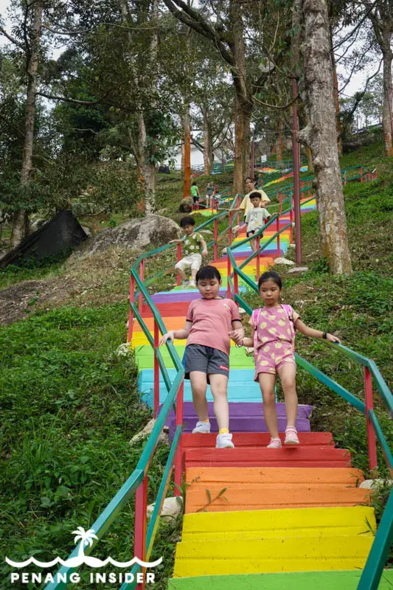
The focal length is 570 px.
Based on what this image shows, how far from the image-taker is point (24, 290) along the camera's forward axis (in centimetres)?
1218

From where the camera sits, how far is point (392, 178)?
17922 mm

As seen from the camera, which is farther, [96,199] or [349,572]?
[96,199]

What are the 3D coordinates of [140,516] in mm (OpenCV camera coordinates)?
(-213, 843, 2174)

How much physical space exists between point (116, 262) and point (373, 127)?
1287 inches

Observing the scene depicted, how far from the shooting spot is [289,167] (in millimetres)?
40594

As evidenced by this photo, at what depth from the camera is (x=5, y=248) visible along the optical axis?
1714 cm

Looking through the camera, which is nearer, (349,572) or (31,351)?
(349,572)

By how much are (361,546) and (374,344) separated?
11.7 feet

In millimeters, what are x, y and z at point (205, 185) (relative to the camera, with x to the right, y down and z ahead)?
(551, -6824, 35594)

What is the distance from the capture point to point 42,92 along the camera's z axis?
16.7 m

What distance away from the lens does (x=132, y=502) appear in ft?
12.7

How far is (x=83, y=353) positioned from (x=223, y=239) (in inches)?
386

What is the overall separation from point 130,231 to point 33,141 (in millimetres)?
5840

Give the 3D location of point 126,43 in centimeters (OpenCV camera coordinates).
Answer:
(-204, -729, 1659)

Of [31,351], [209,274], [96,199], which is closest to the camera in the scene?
[209,274]

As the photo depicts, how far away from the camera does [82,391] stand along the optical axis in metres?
5.78

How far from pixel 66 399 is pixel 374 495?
3.31 metres

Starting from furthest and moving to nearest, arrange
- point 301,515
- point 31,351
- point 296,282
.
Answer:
1. point 296,282
2. point 31,351
3. point 301,515

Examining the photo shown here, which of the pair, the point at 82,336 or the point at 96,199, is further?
the point at 96,199

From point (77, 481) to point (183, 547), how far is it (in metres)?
1.55

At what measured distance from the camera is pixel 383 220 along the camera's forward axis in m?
12.7

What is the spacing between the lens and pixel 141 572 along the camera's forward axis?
86.7 inches
